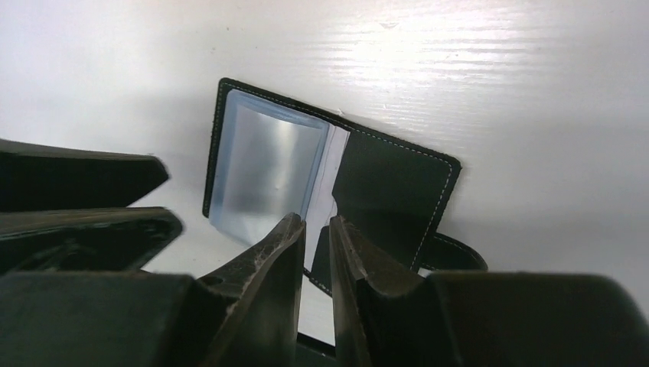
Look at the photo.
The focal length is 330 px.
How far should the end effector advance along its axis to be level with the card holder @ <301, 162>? 54 millimeters.
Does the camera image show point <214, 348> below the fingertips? Yes.
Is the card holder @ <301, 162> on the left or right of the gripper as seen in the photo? For the card holder @ <301, 162>, it's left.
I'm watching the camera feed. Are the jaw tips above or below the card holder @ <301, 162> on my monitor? In the image, the jaw tips are below the card holder @ <301, 162>.
